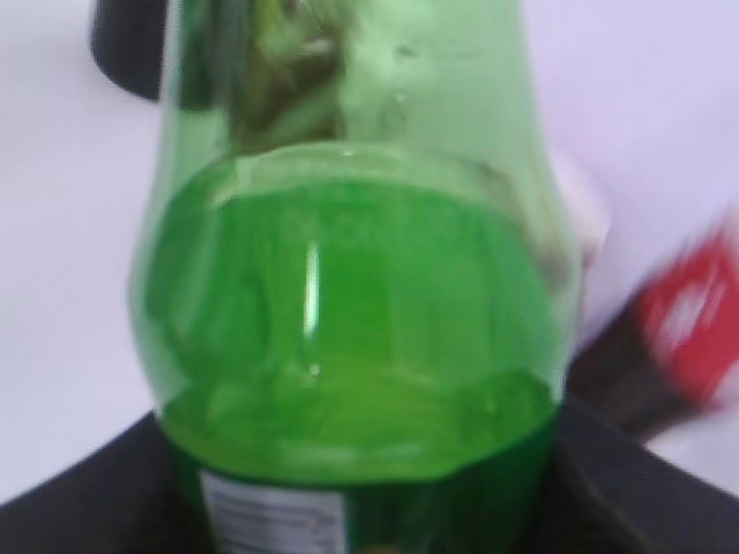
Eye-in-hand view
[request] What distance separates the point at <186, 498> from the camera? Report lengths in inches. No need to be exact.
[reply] 3
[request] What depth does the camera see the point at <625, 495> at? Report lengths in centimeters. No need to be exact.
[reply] 6
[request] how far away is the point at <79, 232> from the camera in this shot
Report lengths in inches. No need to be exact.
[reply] 10
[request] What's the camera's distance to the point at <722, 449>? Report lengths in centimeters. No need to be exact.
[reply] 24
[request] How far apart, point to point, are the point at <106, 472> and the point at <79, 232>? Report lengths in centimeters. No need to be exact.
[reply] 21
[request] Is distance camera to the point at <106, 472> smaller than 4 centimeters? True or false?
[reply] False.
